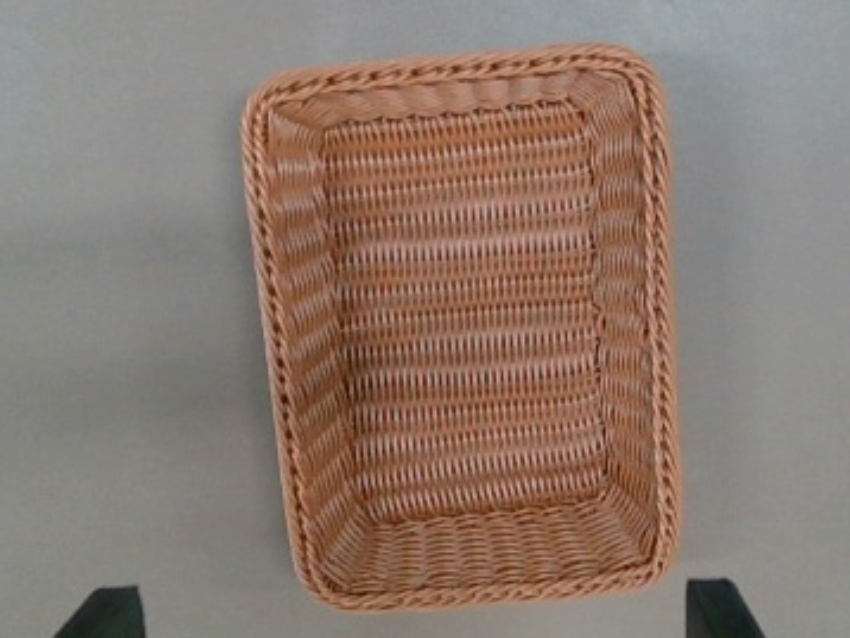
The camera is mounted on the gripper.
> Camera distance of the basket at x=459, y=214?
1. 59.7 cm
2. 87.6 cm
1
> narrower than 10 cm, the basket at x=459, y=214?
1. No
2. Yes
1
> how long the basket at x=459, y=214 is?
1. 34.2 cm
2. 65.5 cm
1
